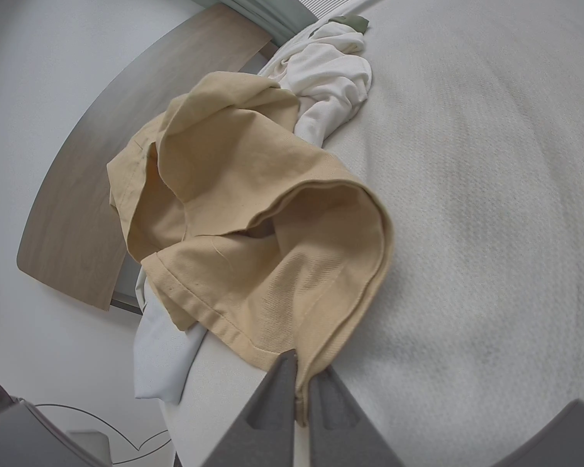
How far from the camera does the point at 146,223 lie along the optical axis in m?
0.162

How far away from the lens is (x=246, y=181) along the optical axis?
112mm

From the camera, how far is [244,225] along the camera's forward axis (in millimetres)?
102

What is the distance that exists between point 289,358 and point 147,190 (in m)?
0.174

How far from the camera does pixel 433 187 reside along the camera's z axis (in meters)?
0.071

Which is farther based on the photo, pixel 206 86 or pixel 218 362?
pixel 218 362

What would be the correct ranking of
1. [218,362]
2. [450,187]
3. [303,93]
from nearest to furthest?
[450,187] < [218,362] < [303,93]

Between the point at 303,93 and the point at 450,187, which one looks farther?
the point at 303,93

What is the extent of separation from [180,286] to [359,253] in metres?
0.096

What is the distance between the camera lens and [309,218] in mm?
88

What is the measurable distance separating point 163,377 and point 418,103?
28.6 centimetres

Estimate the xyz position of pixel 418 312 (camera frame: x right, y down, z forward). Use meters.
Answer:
(0.044, 0.027, 0.058)

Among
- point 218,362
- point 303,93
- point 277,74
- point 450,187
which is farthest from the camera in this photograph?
point 277,74

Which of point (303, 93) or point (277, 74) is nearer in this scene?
point (303, 93)

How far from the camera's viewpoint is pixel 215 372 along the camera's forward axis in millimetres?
119

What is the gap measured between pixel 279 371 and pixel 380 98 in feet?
0.566

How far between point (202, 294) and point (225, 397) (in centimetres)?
7.2

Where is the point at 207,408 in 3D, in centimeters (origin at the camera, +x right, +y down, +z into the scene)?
(-6.4, 12.6, 10.9)

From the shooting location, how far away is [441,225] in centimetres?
6.3

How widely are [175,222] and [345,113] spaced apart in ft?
0.533

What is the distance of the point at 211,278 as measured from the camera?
0.350ft

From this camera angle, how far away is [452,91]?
0.256ft

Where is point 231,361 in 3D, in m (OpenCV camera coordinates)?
(-0.040, 0.083, 0.112)
